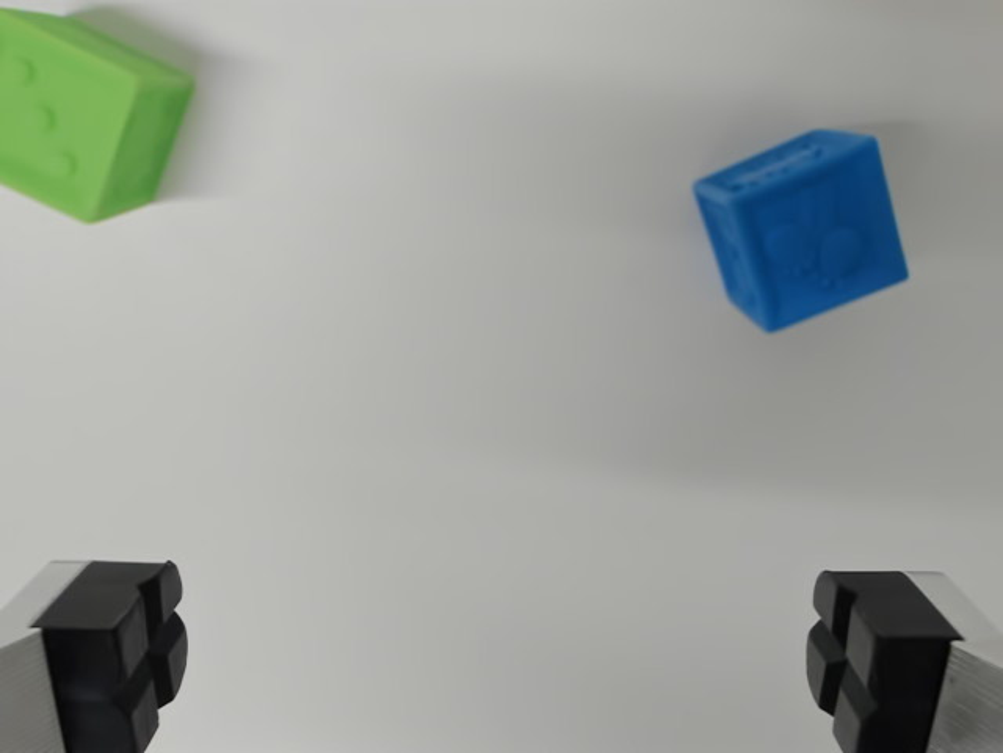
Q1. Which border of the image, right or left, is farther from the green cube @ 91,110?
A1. right

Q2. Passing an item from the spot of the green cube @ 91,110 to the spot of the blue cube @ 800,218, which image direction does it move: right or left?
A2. right

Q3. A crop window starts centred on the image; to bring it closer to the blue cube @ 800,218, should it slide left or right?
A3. right

